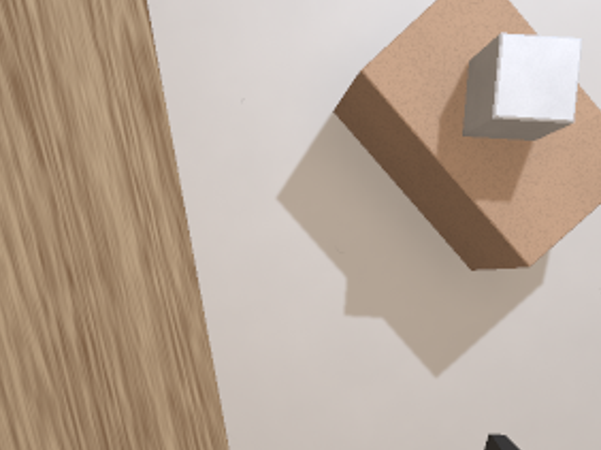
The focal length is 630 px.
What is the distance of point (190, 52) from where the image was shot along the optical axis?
456 mm

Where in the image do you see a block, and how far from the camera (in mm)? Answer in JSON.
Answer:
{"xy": [523, 86], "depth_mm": 349}

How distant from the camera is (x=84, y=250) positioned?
433 millimetres

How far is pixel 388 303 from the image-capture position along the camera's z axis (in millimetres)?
459

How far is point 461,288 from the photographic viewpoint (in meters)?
0.47

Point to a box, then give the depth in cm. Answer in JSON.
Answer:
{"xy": [478, 175], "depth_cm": 38.6}

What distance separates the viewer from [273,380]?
44.2cm
